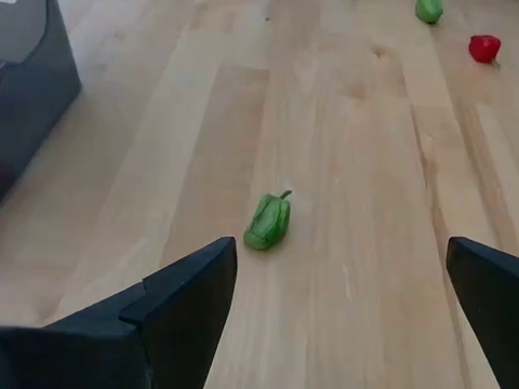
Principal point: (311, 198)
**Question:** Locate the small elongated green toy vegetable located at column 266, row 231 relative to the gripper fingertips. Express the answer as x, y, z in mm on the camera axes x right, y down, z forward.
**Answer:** [-38, 2, 109]

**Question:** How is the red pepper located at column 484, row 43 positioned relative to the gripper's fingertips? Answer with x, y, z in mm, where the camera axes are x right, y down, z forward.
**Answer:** [192, -199, 295]

